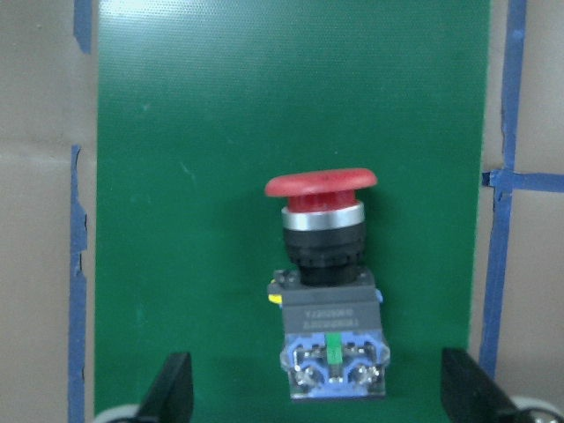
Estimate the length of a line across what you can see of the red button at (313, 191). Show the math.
Real size ≈ 3.6 cm
Endpoints: (269, 195), (369, 186)
Size in the image = √((369 - 269)² + (195 - 186)²) = 100 px
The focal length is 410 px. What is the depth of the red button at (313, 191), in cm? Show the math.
Depth = focal length · real size / size in the image = 410 · 3.6 / 100 = 14.8 cm
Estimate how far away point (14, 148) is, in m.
0.24
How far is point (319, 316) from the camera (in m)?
0.14
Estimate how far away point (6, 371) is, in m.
0.25
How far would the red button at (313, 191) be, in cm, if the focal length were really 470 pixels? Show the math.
Depth = focal length · real size / size in the image = 470 · 3.6 / 100 = 16.9 cm
